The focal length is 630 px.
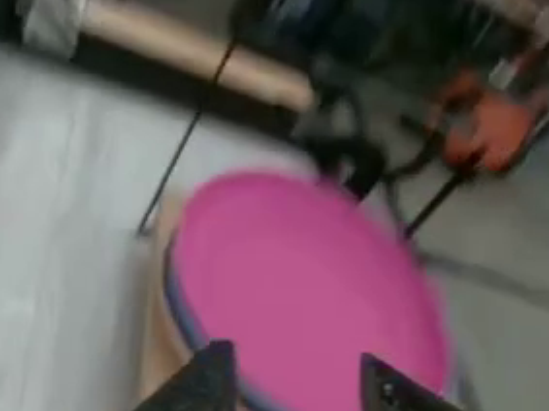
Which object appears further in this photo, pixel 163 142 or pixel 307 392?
pixel 163 142

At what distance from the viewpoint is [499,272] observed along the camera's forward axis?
2.530m

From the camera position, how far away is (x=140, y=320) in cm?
42.2

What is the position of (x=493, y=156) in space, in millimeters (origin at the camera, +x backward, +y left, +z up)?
(-3050, -1016, 224)

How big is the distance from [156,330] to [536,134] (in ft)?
10.673

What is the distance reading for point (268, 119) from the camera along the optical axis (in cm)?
70.2

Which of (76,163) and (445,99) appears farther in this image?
(445,99)

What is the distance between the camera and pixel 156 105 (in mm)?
633

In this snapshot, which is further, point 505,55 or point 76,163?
point 505,55

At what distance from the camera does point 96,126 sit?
55.7cm

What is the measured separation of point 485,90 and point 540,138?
62.4cm

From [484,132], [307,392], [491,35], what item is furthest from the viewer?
[491,35]

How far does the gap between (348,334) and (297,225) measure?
0.079 meters

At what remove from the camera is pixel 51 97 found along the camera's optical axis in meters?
0.556

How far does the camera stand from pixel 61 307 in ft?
1.303

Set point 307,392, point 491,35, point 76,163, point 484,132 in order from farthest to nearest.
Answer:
point 491,35, point 484,132, point 76,163, point 307,392

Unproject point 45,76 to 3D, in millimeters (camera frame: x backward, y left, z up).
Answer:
(-577, 213, 119)

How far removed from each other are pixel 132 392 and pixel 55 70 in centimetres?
34.7

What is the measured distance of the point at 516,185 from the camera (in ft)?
10.820

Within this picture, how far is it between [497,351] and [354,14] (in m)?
1.590

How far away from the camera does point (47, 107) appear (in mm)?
545

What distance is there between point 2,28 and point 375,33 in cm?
258.5

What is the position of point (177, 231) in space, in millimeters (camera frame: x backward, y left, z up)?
(-358, 56, -15)
